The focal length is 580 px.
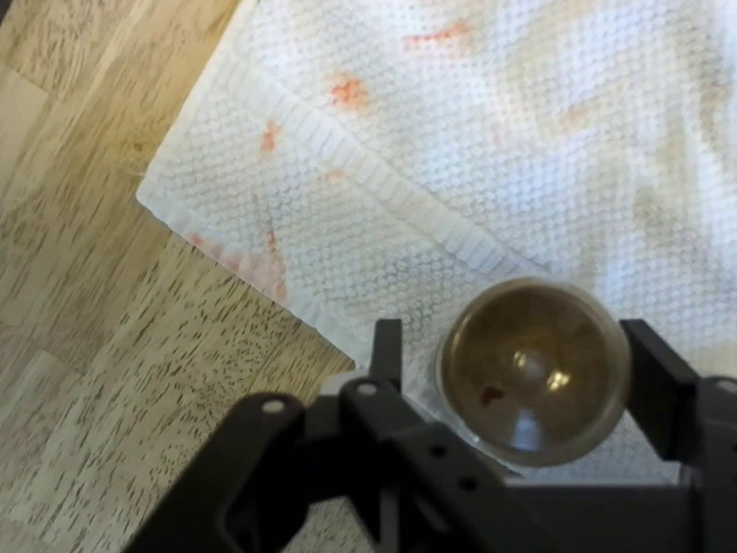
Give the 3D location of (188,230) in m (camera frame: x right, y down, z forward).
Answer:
(-0.076, -0.019, 0.252)

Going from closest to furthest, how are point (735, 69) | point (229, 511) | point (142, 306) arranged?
1. point (229, 511)
2. point (735, 69)
3. point (142, 306)

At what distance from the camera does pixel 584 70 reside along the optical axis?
0.724ft

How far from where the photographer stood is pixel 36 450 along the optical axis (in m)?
0.281

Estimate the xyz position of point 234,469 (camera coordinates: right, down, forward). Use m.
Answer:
(-0.022, 0.032, 0.098)

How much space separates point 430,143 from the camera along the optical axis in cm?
23.2

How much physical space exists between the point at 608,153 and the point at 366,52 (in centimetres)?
10.3

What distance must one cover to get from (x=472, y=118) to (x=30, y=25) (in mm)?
188

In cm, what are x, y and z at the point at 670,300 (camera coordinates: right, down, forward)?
(12.3, 1.0, 22.9)

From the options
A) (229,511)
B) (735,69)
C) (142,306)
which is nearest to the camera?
(229,511)

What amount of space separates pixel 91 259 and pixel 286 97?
0.112 meters

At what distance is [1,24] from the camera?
0.257 metres

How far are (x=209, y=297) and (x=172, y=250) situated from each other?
2.6 centimetres

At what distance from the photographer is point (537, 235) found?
0.761ft

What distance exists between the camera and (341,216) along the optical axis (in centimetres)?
24.2

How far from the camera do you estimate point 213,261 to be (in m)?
0.255

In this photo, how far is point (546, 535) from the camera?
0.072 meters

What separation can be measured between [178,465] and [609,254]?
0.693ft

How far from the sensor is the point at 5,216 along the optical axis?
0.873 ft

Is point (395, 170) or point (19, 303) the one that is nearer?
point (395, 170)

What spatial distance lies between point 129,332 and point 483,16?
7.87 inches

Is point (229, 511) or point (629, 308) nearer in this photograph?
point (229, 511)
